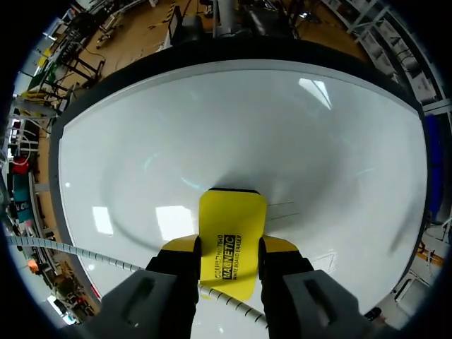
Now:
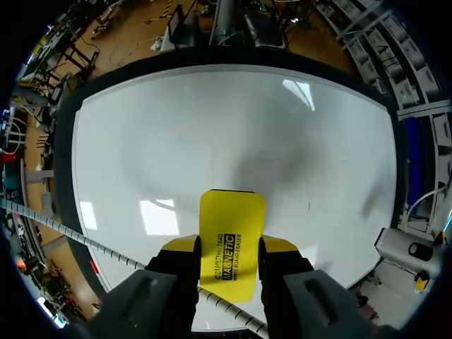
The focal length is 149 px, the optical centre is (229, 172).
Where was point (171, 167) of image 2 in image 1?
[145, 222]
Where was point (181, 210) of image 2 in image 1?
hidden
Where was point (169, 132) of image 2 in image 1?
[138, 175]
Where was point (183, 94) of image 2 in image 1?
[152, 117]
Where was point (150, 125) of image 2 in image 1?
[117, 164]
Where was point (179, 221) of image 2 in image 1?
hidden
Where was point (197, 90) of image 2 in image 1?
[170, 109]
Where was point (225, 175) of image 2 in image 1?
hidden
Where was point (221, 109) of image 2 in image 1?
[205, 137]
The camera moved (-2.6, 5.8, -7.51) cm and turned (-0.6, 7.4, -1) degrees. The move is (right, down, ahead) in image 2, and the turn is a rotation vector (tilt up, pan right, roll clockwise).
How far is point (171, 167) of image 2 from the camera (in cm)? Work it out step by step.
Match in image 1: (145, 222)
Lens distortion: too large to triangulate
Depth by eye ≈ 19.8 cm
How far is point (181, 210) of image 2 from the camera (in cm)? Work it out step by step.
Match in image 1: hidden, so can't triangulate
Depth by eye ≈ 20.1 cm
